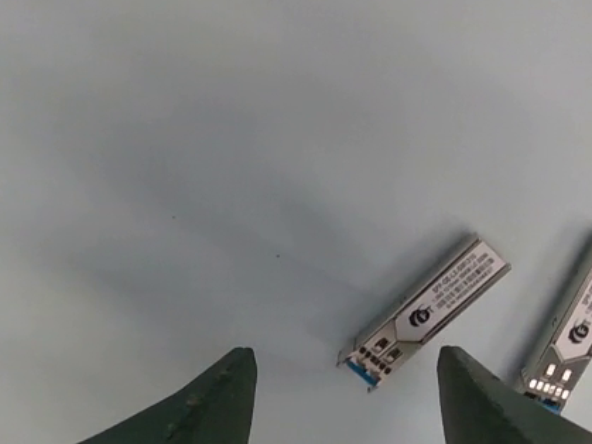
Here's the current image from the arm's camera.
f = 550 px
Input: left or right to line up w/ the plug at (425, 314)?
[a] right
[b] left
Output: [a]
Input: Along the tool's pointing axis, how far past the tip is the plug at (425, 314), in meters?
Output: 0.015 meters
